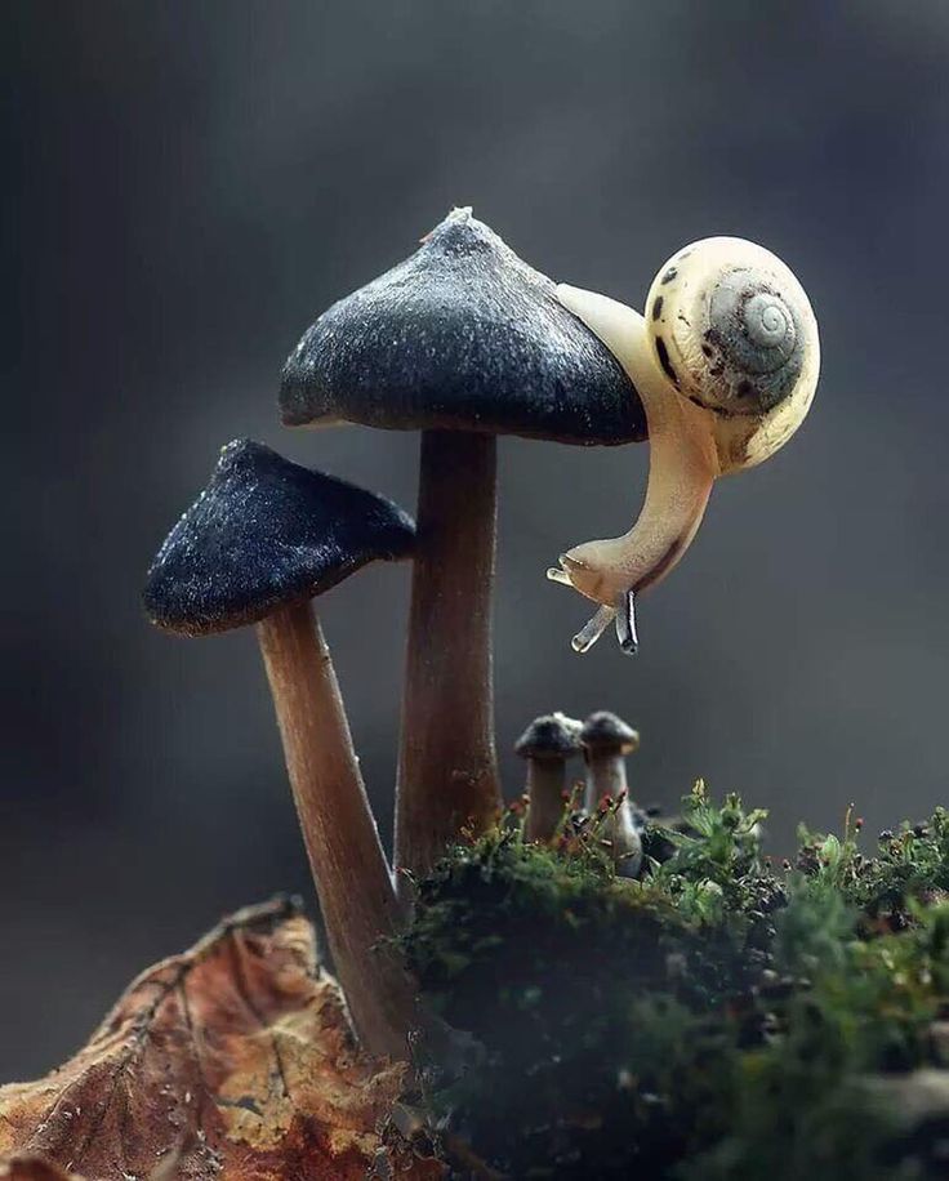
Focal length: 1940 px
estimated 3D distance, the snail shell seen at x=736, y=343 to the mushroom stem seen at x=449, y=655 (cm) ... 2.6
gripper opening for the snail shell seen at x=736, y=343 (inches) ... 0.3
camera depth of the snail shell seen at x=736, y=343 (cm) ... 10.2
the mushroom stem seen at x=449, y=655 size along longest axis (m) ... 0.026
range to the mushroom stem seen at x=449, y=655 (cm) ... 11.4
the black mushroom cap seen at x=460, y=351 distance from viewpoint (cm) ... 10.0
